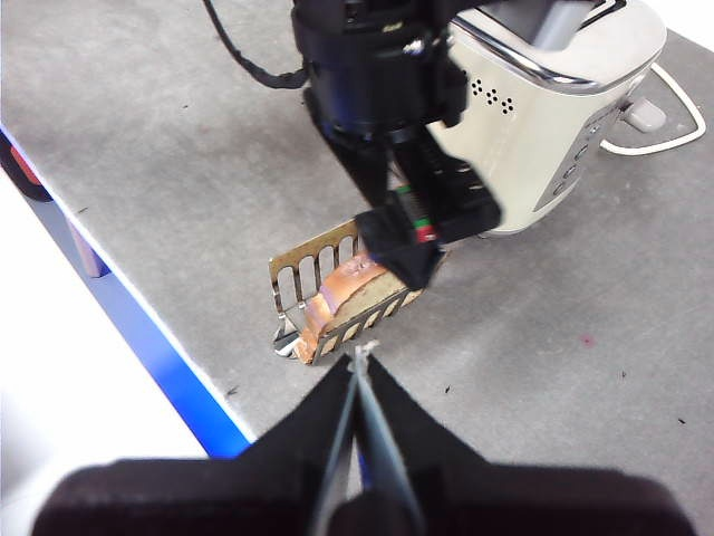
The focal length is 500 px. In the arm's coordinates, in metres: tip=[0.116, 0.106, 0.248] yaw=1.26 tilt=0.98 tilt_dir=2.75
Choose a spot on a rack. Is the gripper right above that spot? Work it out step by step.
Rack: pixel (336, 285)
Where the gripper would land: (316, 515)
Gap right in the picture ≈ -0.001 m
Gap up in the picture ≈ 0.099 m
Picture right, in the arm's axes = (cos(yaw), sin(yaw)) = (cos(1.26), sin(1.26)) = (0.306, 0.952)
Picture up, in the arm's axes = (-sin(yaw), cos(yaw)) = (-0.952, 0.306)
Move = gap right · picture right + gap up · picture up = -0.001 · (0.306, 0.952) + 0.099 · (-0.952, 0.306) = (-0.095, 0.029) m
Target = tip + move = (0.116, 0.106) + (-0.095, 0.029) = (0.021, 0.135) m
Length of the move = √((-0.095)² + 0.029²) = 0.099 m
Lined up (within 0.02 m)? 0.099 ≥ 0.02, so no
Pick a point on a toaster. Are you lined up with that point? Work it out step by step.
Toaster: pixel (558, 112)
Where the gripper would land: (316, 515)
Gap right in the picture ≈ 0.141 m
Gap up in the picture ≈ 0.226 m
Picture right, in the arm's axes = (cos(yaw), sin(yaw)) = (cos(1.26), sin(1.26)) = (0.306, 0.952)
Picture up, in the arm's axes = (-sin(yaw), cos(yaw)) = (-0.952, 0.306)
Move = gap right · picture right + gap up · picture up = 0.141 · (0.306, 0.952) + 0.226 · (-0.952, 0.306) = (-0.172, 0.203) m
Target = tip + move = (0.116, 0.106) + (-0.172, 0.203) = (-0.056, 0.309) m
Length of the move = √((-0.172)² + 0.203²) = 0.266 m
Lined up (within 0.02 m)? 0.266 ≥ 0.02, so no
